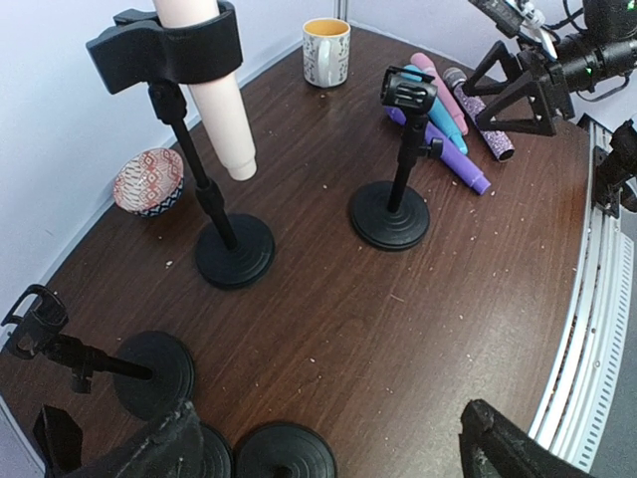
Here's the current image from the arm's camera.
- Turning the picture 90 degrees anticlockwise into portrait, which half would hold the cream microphone, the bottom or top?
[1] top
[2] bottom
- [2]
- A person stands in front of the camera, facing it. Which of their hands, left or right, is nearer to the cream microphone?
[1] right
[2] left
- [1]
